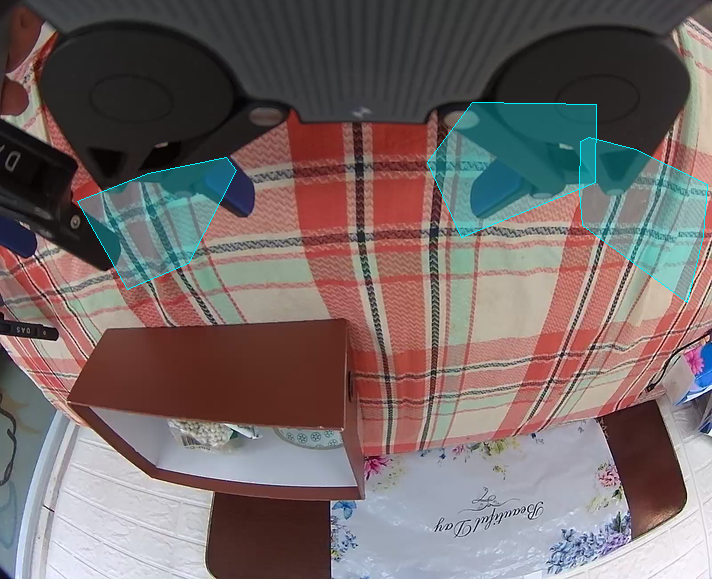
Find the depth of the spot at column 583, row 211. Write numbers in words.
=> twenty-one centimetres
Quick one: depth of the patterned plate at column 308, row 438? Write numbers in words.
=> thirty-five centimetres
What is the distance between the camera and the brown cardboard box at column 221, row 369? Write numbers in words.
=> twenty-four centimetres
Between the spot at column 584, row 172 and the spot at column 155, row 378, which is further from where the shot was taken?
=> the spot at column 155, row 378
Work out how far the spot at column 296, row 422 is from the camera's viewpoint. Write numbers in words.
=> twenty centimetres
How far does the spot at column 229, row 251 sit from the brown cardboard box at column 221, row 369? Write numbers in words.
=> nine centimetres
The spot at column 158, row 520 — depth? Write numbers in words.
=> forty-one centimetres
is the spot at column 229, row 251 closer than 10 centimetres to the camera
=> no
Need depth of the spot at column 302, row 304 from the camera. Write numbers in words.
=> twenty-seven centimetres
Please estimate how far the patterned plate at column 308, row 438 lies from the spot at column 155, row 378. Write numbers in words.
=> nineteen centimetres
